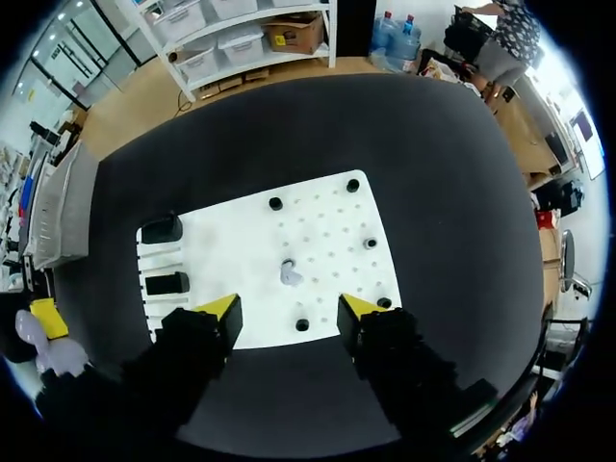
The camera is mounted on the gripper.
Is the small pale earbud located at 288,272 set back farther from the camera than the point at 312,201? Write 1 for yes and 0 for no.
0

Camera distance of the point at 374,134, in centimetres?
Around 22.2 centimetres.

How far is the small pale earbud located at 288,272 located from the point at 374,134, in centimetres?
Roughly 19.3 centimetres in a straight line.

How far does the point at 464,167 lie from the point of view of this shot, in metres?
Approximately 0.202 metres.

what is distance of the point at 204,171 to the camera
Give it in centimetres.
Approximately 23.2 centimetres.

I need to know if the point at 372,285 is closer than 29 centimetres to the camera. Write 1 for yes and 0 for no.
1

